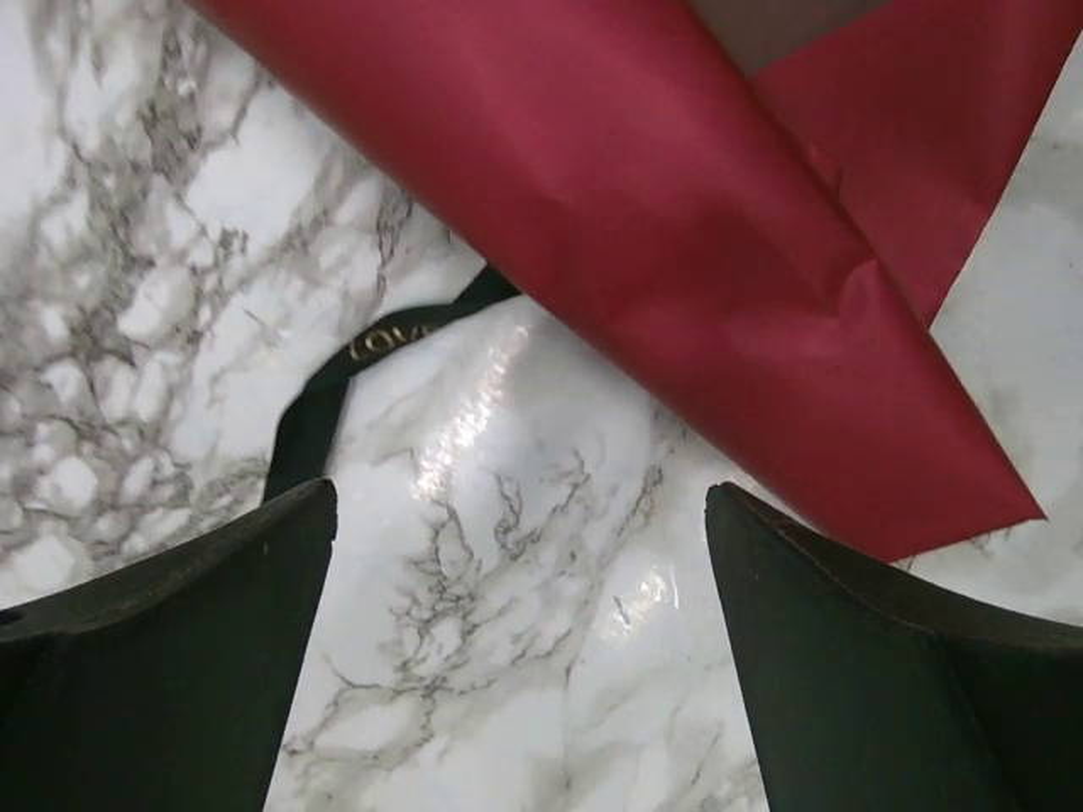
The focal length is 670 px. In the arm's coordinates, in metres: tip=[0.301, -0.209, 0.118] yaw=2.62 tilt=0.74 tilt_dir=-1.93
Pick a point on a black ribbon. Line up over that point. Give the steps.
Black ribbon: at (307, 432)
Spot straight below the gripper: (568, 424)
Error right in the picture ≈ -0.104 m
Error up in the picture ≈ -0.006 m
Picture right, in the arm's axes = (cos(yaw), sin(yaw)) = (cos(2.62), sin(2.62)) = (-0.867, 0.498)
Picture up, in the arm's axes = (-sin(yaw), cos(yaw)) = (-0.498, -0.867)
Move = error right × picture right + error up × picture up = -0.104 × (-0.867, 0.498) + (-0.006) × (-0.498, -0.867) = (0.093, -0.047) m
New position = tip + move = (0.301, -0.209) + (0.093, -0.047) = (0.394, -0.256) m
Length of the move = √(0.093² + (-0.047)²) = 0.104 m
Lined up already (within 0.02 m)? 0.104 ≥ 0.02, so no
